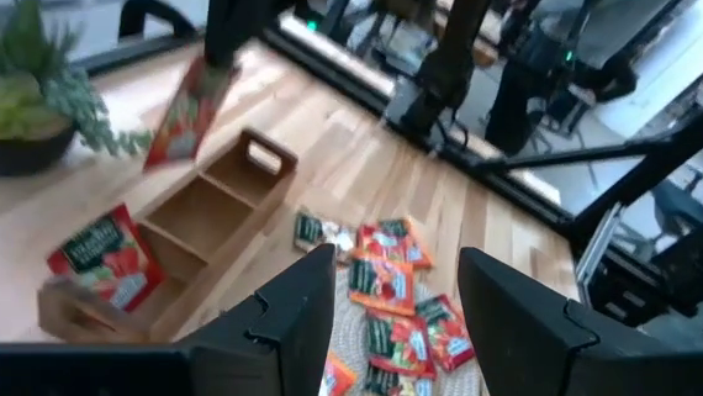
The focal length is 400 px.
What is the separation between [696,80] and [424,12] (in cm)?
504.4

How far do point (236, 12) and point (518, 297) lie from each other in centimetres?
21.0

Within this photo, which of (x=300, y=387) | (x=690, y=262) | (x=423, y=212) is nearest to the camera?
(x=300, y=387)

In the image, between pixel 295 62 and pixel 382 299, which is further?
pixel 295 62

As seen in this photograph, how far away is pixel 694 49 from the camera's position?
3.734 m

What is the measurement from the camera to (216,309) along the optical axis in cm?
34.9

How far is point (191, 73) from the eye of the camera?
227 mm

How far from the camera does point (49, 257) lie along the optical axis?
9.96 inches

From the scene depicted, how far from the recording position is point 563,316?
6.6 cm

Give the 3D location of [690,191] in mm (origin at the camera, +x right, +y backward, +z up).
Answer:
(2390, -2685, 43)

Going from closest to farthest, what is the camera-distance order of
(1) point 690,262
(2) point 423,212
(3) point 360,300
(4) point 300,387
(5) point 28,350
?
(5) point 28,350, (4) point 300,387, (3) point 360,300, (2) point 423,212, (1) point 690,262

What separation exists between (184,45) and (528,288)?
642 millimetres

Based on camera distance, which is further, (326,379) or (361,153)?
(361,153)

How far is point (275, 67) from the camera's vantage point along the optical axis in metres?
0.691

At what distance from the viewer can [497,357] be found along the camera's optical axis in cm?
8.1

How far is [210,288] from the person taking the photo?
35.9cm

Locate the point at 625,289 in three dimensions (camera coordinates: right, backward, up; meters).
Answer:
(0.521, -0.730, -0.174)

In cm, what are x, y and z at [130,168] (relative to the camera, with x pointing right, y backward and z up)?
(-22.4, -41.2, 3.0)

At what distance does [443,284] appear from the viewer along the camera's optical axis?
0.500 metres

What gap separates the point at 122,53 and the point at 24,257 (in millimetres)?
301

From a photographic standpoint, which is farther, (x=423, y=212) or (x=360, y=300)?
(x=423, y=212)

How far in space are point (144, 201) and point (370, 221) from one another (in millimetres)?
260

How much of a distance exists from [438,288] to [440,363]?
0.111 meters
